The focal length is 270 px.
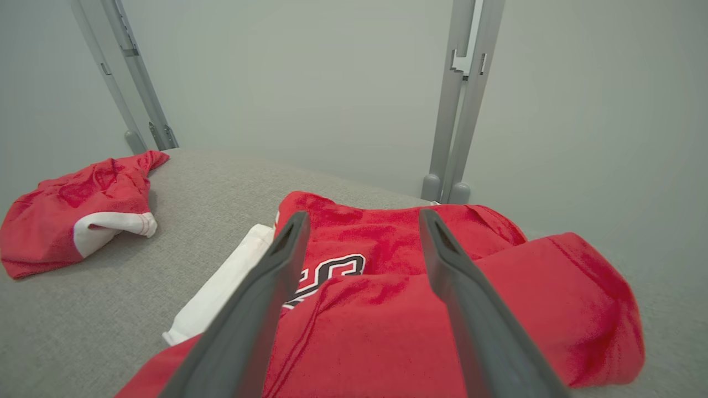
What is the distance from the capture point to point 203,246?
0.908 feet

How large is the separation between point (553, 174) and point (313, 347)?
1.827 feet

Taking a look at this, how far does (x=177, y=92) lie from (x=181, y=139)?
7.77 inches

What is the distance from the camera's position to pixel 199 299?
21.7cm

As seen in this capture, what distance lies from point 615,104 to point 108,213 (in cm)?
68.6

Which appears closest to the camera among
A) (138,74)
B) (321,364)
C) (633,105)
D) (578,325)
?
(321,364)

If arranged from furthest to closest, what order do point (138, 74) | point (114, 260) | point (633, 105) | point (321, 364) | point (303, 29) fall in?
1. point (138, 74)
2. point (303, 29)
3. point (633, 105)
4. point (114, 260)
5. point (321, 364)

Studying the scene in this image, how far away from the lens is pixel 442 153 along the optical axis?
607mm

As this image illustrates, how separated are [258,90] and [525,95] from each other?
63.7 centimetres

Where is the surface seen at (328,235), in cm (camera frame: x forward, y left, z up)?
(23.5, 2.1, -3.3)

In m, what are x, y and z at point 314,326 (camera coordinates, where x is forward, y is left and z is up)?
(0.154, 0.022, -0.073)

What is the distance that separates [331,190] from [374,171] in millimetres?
358

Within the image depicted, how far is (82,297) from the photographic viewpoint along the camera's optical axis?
0.759ft

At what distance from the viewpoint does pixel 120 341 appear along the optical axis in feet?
0.65

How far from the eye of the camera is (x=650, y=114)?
1.323 ft

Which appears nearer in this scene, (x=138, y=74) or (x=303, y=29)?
(x=303, y=29)

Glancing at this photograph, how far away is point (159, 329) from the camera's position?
205 mm

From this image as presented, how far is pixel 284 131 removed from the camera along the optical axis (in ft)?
2.57

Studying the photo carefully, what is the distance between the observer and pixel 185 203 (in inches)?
13.51

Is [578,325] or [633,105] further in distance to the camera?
[633,105]

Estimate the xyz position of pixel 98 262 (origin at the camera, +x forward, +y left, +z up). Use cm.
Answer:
(26.3, 25.5, -6.5)

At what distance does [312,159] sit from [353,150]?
145 millimetres
